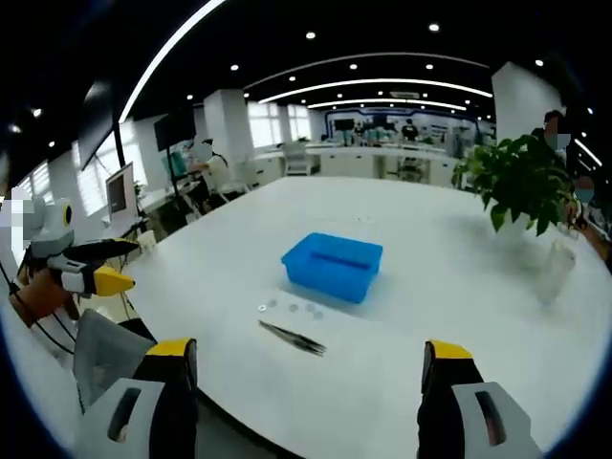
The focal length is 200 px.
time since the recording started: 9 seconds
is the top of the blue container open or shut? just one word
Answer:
open
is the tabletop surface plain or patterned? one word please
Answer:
plain
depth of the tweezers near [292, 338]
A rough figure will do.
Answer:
28 centimeters
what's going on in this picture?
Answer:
a robot's gripper is over a big white table in an office or lab, with a blue container, a pair of tweezers, some small round pieces and a leafy plant on it.
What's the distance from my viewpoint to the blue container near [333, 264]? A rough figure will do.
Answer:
43 centimeters
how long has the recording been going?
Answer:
it's been going for 9 seconds.
